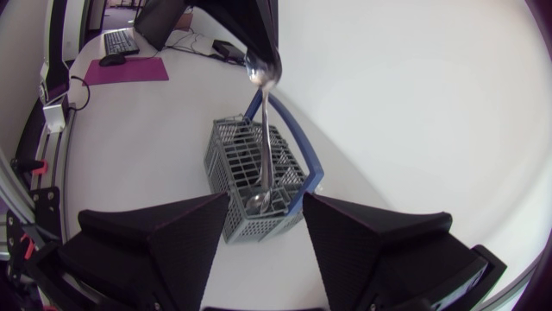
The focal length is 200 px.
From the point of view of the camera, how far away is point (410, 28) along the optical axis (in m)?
0.472

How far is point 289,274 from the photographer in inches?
12.47

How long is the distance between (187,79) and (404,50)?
83.2 cm

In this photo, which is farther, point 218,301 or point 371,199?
point 371,199

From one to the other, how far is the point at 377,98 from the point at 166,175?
2.359 ft

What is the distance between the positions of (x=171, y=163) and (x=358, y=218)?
419mm

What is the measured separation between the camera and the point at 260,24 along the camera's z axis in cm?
11.1

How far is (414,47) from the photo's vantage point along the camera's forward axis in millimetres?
486

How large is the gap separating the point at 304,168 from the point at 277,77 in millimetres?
467

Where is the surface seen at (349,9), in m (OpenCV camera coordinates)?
(0.346, -0.578, 0.631)

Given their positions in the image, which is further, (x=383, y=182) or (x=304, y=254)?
(x=383, y=182)

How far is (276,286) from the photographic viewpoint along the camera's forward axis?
289mm

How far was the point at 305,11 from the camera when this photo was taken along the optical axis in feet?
2.594

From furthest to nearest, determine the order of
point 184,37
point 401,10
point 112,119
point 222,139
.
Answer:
point 184,37 → point 401,10 → point 112,119 → point 222,139

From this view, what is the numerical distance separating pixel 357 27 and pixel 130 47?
3.355ft

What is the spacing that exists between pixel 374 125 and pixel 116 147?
81.9cm

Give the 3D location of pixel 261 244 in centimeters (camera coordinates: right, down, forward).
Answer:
(-1.2, 19.2, 34.6)

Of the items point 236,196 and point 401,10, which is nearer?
point 236,196

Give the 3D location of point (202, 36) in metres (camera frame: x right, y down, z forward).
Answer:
(-0.505, -0.835, 1.281)

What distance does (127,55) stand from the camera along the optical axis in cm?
65.3

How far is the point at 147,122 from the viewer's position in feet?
1.471

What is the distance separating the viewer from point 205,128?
1.746ft

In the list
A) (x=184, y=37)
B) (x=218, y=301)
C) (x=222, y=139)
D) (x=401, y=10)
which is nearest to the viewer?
(x=218, y=301)
